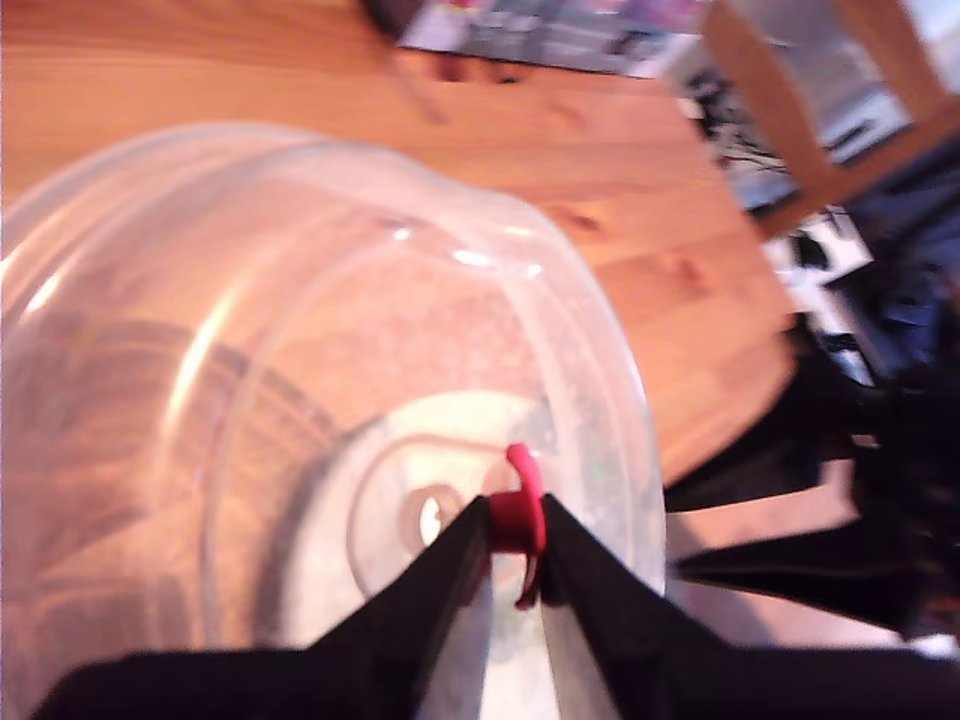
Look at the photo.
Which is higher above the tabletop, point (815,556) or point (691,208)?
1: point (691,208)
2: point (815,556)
2

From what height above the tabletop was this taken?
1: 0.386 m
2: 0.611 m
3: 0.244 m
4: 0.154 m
3

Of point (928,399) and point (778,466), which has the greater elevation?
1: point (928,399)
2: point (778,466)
1

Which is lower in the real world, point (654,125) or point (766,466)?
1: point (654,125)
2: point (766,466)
1

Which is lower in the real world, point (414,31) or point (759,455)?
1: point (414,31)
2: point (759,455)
1

